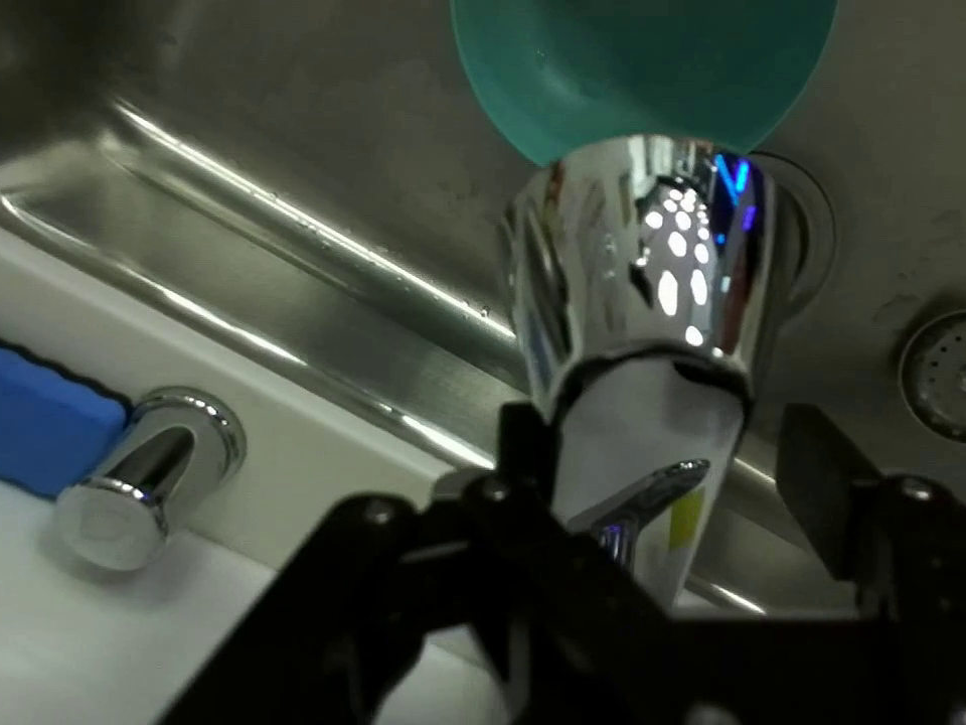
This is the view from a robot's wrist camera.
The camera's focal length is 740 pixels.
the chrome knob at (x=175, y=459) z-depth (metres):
0.32
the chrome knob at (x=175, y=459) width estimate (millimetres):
40
